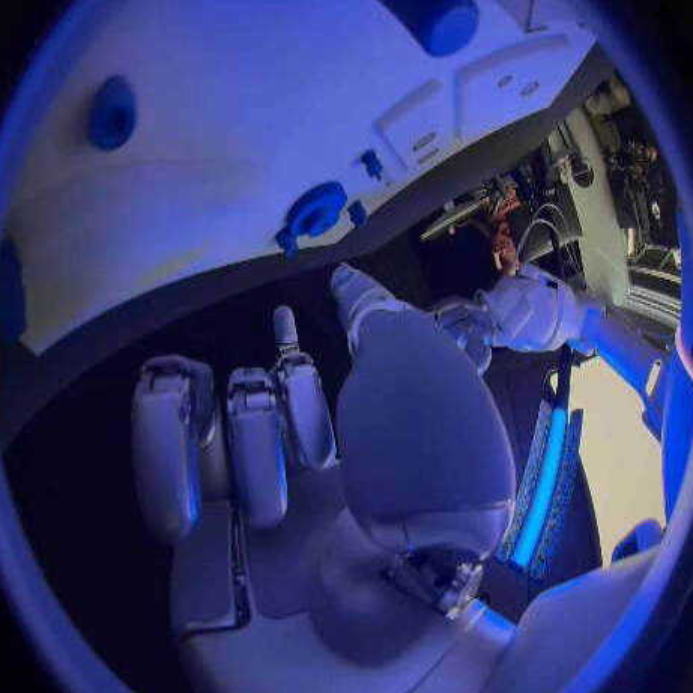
Prompt: Quick one: depth of the spot at pixel (504, 379)?
Response: 1.885 m

Prompt: camera to the spot at pixel (393, 128) distance pls
Response: 0.110 m

Prompt: Judging by depth only, is the spot at pixel (462, 155) nearer to the viewer than the spot at pixel (223, 196)? Write 1 for yes and 0 for no.
Response: 0

Prompt: From the camera's point of view, which is nearer: the spot at pixel (426, 148) or the spot at pixel (214, 199)?
Response: the spot at pixel (214, 199)

Prompt: In this picture, how far from the camera is the spot at pixel (376, 146)?
Response: 0.136 m

